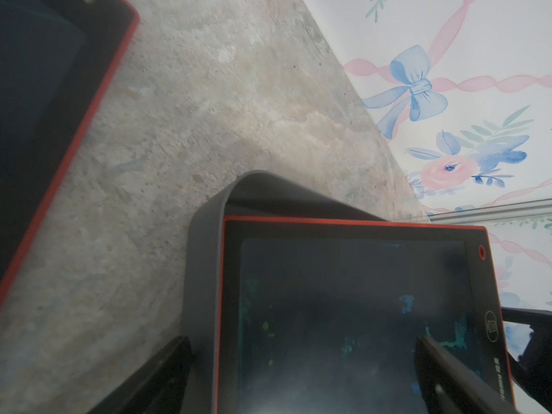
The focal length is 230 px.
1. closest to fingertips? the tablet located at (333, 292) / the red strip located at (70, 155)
The tablet.
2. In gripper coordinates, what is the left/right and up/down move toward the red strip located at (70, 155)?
Left by 3.5 inches, up by 2.6 inches.
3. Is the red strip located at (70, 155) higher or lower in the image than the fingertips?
Higher.
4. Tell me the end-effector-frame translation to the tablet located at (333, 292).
Right by 0.7 inches, down by 1.0 inches, forward by 2.1 inches.
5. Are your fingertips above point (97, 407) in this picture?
Yes.
